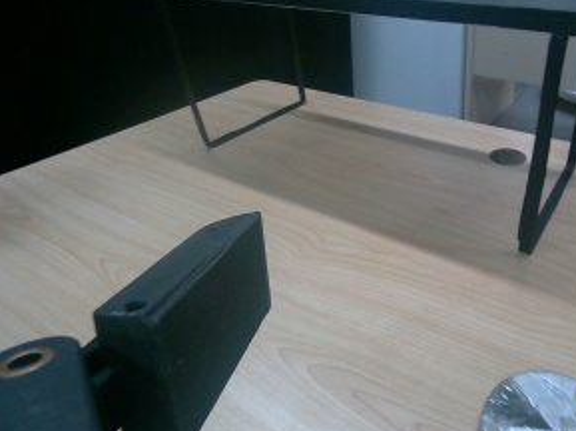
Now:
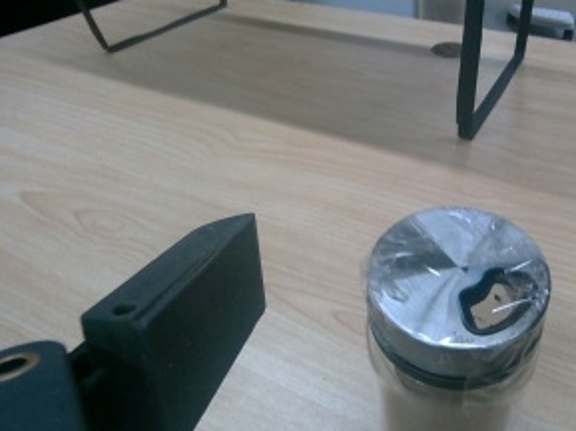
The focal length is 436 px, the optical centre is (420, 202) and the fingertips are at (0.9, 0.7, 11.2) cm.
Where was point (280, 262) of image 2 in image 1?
[363, 368]
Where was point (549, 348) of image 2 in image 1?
out of view
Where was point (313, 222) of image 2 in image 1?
[393, 331]
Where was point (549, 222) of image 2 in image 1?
out of view
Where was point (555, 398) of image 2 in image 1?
out of view
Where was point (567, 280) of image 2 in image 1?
out of view
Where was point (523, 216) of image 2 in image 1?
out of view
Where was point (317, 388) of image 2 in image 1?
out of view
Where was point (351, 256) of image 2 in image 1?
[428, 368]
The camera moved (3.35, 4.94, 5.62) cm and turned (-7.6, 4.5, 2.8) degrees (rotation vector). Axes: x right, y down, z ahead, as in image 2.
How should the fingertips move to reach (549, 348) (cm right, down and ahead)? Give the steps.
Same point in image 1: out of view, so can't triangulate
Depth ≈ 25.7 cm
Right of the camera = (x − centre x) × depth ÷ focal length = (549 − 420) × 25.7 ÷ 436 = 7.6 cm
Down from the camera = (y − centre y) × depth ÷ focal length = (348 − 202) × 25.7 ÷ 436 = 8.6 cm
From the fingertips = (right, down, depth) − fingertips = (7.6, 8.6, 25.7) − (0.9, 0.7, 11.2) = (6.7, 7.9, 14.5) cm
Between the fingers? no
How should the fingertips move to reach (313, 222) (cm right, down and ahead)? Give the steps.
Same point in image 1: (393, 331)
Lens distortion: small
Without the rotation = (393, 331) rotated by (7.6, -4.5, -2.8) degrees = (365, 273)
Shift in x = 365 − 313 = 52 px
Pixels from centre = 365 − 420 = -55 px
Depth = (focal length × move right − pixels from centre × move ahead) ÷ shift = (436 × 3.35 − (-55) × 5.62) ÷ 52 = (1460.6 − (-309.1)) ÷ 52 = 1769.7 ÷ 52 = 34.0 cm
Right of the camera = (x − centre x) × depth ÷ focal length = (313 − 420) × 34.0 ÷ 436 = -8.3 cm
Down from the camera = (y − centre y) × depth ÷ focal length = (222 − 202) × 34.0 ÷ 436 = 1.6 cm
From the fingertips = (right, down, depth) − fingertips = (-8.3, 1.6, 34.0) − (0.9, 0.7, 11.2) = (-9.2, 0.9, 22.8) cm
Between the fingers? no
